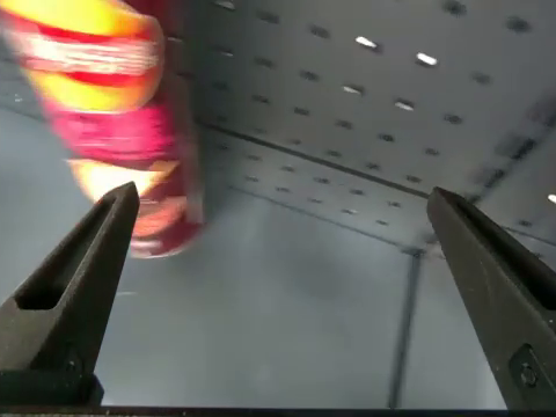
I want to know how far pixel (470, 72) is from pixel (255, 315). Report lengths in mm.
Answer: about 197 millimetres
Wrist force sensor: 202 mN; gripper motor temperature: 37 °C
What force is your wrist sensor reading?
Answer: 202 mN
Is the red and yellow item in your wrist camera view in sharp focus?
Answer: No, it looks blurry.
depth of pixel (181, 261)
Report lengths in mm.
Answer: about 286 millimetres
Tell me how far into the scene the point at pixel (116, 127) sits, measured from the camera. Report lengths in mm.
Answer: about 160 millimetres
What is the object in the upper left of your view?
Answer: It is a red cylindrical container with yellow and pink markings, like a can or tube of snacks.
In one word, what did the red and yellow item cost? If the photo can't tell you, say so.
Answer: Unknown
